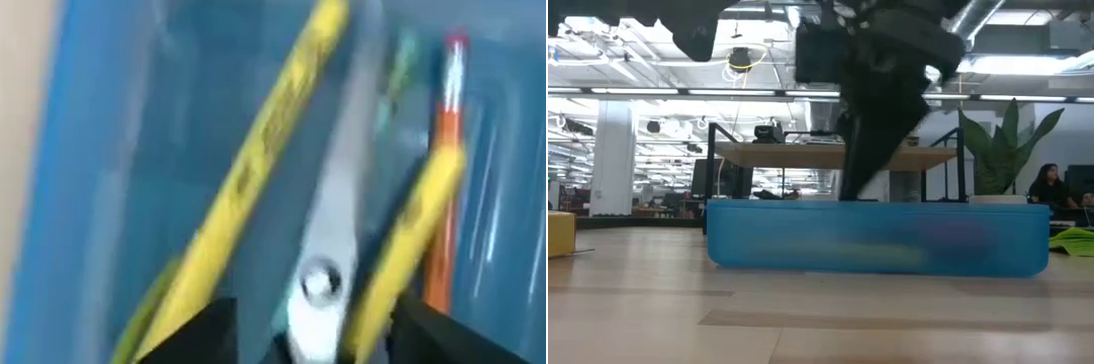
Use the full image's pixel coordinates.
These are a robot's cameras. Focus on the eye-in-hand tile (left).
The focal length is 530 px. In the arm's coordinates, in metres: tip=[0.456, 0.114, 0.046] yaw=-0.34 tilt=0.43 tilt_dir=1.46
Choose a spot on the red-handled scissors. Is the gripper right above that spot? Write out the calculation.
Red-handled scissors: pixel (318, 284)
Going straight down, the gripper lands at: (314, 314)
Gap right in the image ≈ 0.002 m
Gap up in the image ≈ 0.006 m
Image right, in the arm's axes = (cos(yaw), sin(yaw)) = (cos(-0.34), sin(-0.34)) = (0.943, -0.333)
Image up, in the arm's axes = (-sin(yaw), cos(yaw)) = (0.333, 0.943)
Move = gap right · image right + gap up · image up = 0.002 · (0.943, -0.333) + 0.006 · (0.333, 0.943) = (0.004, 0.005) m
Target = tip + move = (0.456, 0.114) + (0.004, 0.005) = (0.460, 0.119) m
Length of the move = √(0.004² + 0.005²) = 0.006 m
Lined up (within 0.02 m)? 0.006 < 0.02, so yes
